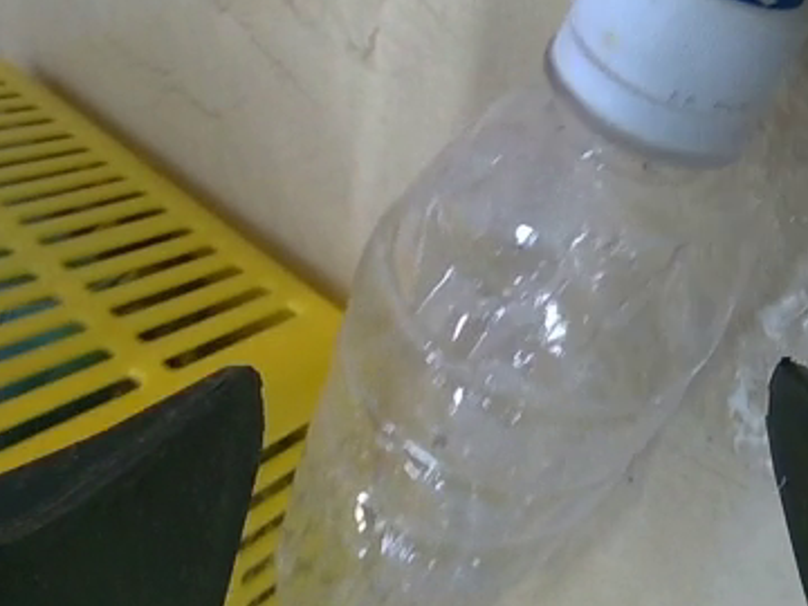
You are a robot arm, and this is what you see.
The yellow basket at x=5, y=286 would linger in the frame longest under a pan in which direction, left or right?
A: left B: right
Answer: A: left
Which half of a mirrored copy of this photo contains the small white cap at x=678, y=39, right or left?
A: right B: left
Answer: B: left
